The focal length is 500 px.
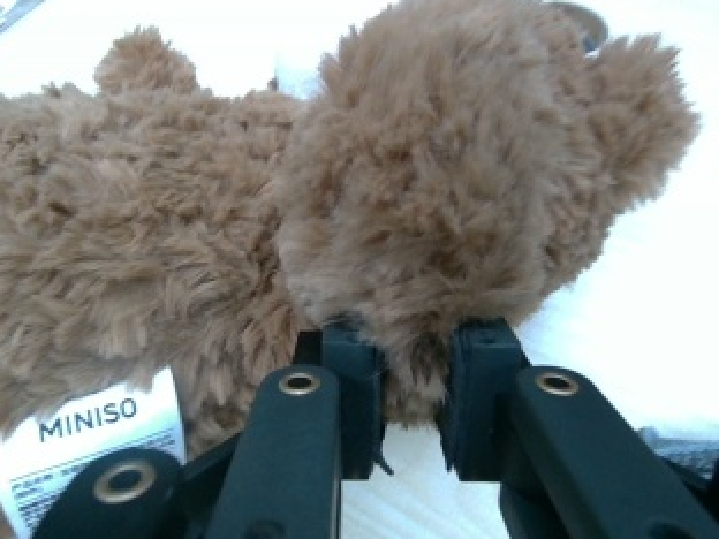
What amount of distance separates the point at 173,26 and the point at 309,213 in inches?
10.79

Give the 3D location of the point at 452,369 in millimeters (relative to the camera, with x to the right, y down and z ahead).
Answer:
(16, 17, 87)

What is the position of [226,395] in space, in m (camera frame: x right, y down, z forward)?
(-0.030, 0.029, 0.113)

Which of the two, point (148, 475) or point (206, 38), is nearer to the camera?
point (148, 475)

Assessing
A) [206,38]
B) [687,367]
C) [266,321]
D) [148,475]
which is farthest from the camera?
[206,38]

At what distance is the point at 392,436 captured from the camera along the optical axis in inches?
7.52

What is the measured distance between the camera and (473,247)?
0.292 ft

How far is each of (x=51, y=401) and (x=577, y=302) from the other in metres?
0.194

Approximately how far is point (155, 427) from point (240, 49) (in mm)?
254

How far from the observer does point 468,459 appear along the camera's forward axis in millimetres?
85

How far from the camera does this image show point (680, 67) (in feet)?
0.935

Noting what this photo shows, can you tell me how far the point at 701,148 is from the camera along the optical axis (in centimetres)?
25.6

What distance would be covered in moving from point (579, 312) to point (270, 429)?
0.595 feet

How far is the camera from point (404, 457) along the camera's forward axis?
0.614ft

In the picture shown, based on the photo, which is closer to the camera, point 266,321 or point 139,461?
point 139,461

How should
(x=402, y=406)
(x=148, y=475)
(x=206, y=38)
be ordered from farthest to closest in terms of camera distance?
(x=206, y=38)
(x=402, y=406)
(x=148, y=475)

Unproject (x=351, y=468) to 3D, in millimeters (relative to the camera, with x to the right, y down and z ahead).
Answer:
(-1, 34, 85)

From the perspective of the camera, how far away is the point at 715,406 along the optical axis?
19.4 centimetres

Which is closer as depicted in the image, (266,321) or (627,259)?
(266,321)

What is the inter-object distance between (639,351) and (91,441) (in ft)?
0.652

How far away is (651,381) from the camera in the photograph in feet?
0.651

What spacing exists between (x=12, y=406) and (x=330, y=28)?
0.276 metres

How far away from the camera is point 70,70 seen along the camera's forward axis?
0.946ft
